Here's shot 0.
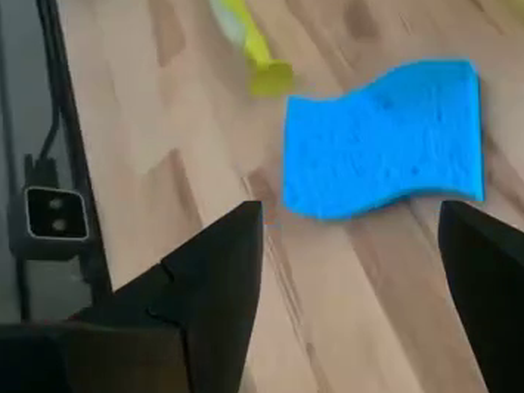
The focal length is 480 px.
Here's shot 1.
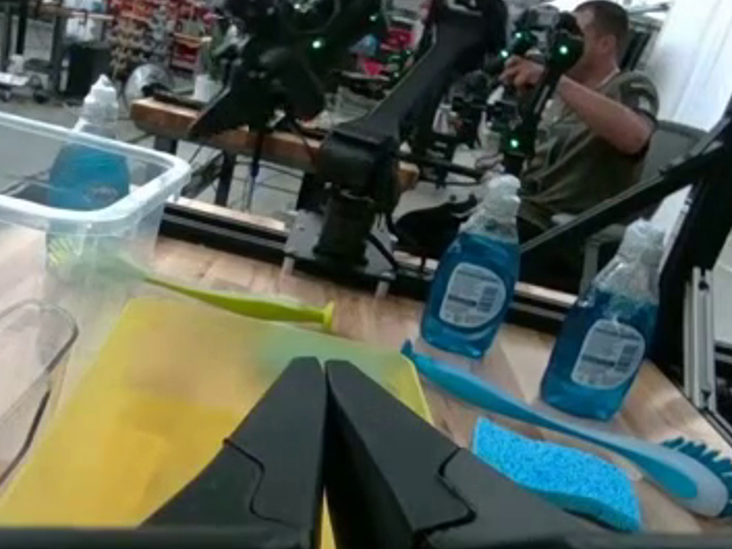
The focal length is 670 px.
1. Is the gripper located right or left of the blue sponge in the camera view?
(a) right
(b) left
b
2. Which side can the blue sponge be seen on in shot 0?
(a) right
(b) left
a
